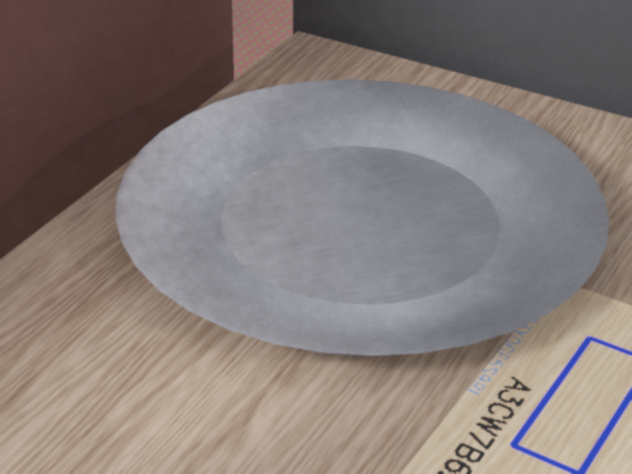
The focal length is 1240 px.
1. How far away from the viewer does the spot at pixel (249, 428) sit, in centimetres?
53.9
2. What distance is there between the spot at pixel (184, 206) and the plate at (361, 217), in centimetres?
9.5
3. The spot at pixel (210, 275) nearer to the lens than the spot at pixel (396, 163)? Answer yes or no.
Yes
4. Depth estimate for the spot at pixel (419, 181), please. I need it in centimetres.
69.4
